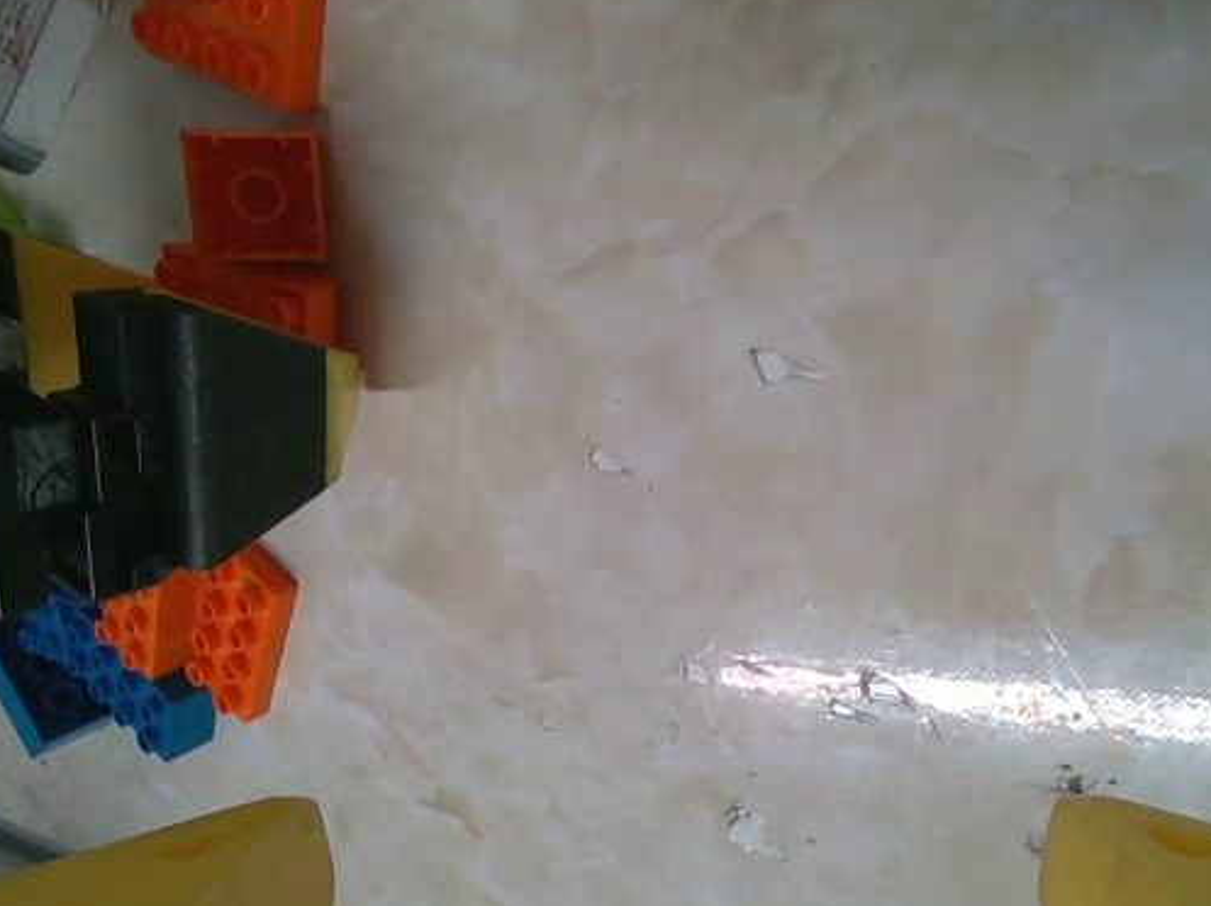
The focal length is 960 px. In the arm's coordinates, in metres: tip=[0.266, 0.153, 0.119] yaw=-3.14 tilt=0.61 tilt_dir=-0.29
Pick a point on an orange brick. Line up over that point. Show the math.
Orange brick: at (232, 20)
Going straight down, the gripper lands at: (1004, 533)
Error right in the image ≈ -0.199 m
Error up in the image ≈ 0.106 m
Image right, in the arm's axes = (cos(yaw), sin(yaw)) = (cos(-3.14), sin(-3.14)) = (-1.000, -0.002)
Image up, in the arm's axes = (-sin(yaw), cos(yaw)) = (0.002, -1.000)
Move = error right · image right + error up · image up = -0.199 · (-1.000, -0.002) + 0.106 · (0.002, -1.000) = (0.199, -0.106) m
Goal = tip + move = (0.266, 0.153) + (0.199, -0.106) = (0.465, 0.047) m
Distance to move = √(0.199² + (-0.106)²) = 0.225 m
Lined up to begin with (within 0.02 m)? 0.225 ≥ 0.02, so no
